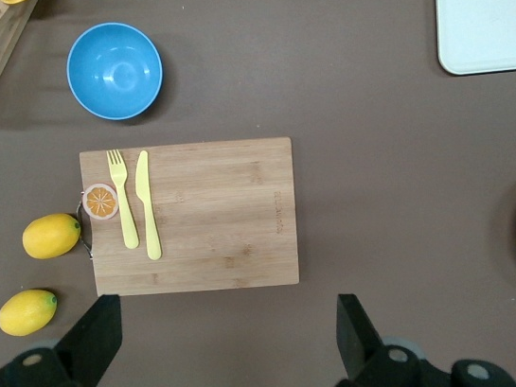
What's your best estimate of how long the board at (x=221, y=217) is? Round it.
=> approx. 34 cm
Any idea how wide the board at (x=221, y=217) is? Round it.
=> approx. 24 cm
